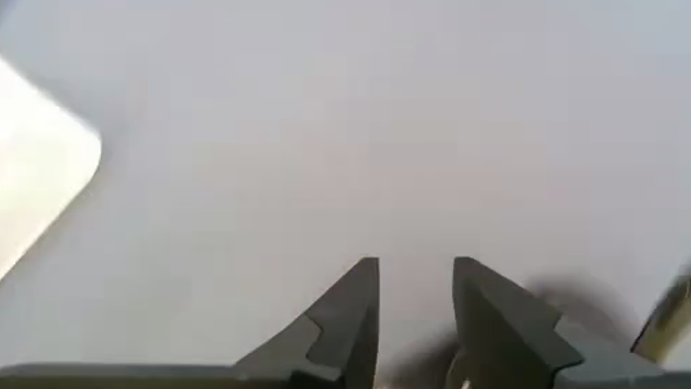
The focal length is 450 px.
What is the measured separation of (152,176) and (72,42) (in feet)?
0.401

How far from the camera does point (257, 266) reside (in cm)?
26.1

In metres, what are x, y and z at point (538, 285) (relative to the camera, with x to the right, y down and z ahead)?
(0.104, 0.049, 0.233)

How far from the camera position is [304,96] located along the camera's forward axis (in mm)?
282

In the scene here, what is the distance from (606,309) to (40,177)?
0.345m

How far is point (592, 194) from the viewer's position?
0.787 ft

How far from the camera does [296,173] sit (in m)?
0.271

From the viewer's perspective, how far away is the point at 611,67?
0.255 meters

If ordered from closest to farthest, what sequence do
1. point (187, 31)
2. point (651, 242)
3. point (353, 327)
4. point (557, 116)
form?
point (353, 327), point (651, 242), point (557, 116), point (187, 31)

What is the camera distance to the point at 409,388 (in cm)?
23.2

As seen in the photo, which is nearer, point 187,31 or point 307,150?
point 307,150

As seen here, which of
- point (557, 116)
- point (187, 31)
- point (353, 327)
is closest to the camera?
point (353, 327)

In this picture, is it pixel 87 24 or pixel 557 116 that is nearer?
pixel 557 116

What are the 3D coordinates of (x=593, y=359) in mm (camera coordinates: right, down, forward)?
(34, 22, 58)

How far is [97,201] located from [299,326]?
10.33 inches

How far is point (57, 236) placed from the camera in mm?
285

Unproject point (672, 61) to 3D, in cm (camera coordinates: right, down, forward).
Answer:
(19.3, -7.8, 25.0)

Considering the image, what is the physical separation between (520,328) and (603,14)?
0.887ft

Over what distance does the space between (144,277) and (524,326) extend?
25.1 cm

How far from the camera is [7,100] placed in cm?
31.6

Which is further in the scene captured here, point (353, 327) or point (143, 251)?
point (143, 251)

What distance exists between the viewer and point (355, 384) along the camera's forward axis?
0.068 meters

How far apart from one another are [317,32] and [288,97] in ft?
0.159
